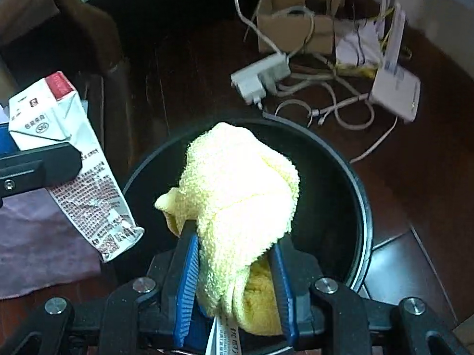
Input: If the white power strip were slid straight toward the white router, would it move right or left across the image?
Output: right
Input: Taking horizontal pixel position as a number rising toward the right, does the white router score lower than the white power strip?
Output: no
